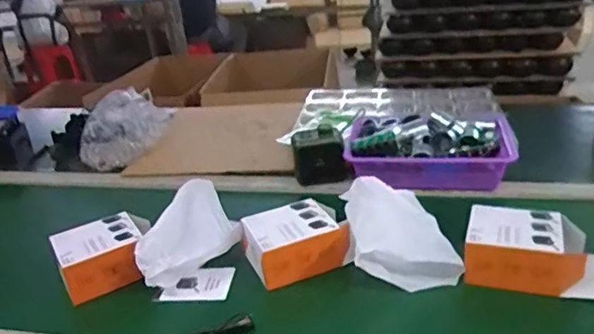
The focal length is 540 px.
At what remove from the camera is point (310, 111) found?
1.277m

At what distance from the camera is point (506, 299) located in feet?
2.358

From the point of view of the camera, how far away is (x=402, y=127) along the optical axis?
37.13 inches

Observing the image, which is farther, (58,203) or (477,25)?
(477,25)

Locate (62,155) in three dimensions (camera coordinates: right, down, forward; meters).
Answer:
(-0.521, -0.026, 1.205)

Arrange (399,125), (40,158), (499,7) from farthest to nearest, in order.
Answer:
1. (499,7)
2. (40,158)
3. (399,125)

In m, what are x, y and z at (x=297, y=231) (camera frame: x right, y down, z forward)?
(0.000, 0.087, 0.731)

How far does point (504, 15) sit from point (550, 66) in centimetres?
32.7

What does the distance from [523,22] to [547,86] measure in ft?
1.034

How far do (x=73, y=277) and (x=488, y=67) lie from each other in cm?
213.4

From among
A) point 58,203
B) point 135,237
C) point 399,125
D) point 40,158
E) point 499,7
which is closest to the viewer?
point 135,237

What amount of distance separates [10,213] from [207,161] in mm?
440

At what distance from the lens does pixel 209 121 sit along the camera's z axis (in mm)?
1320

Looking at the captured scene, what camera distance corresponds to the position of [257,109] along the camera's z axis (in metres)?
1.398

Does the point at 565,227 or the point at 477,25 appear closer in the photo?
the point at 565,227

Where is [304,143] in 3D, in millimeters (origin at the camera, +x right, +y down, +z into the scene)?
(13, -41, 946)

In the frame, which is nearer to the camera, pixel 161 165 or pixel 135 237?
pixel 135 237

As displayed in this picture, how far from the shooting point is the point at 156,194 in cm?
104.5

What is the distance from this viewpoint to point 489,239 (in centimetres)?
66.8

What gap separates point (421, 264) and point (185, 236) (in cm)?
31.9

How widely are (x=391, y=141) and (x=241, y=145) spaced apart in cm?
41.6

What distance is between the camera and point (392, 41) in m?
2.516

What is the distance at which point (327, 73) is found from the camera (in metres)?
2.052
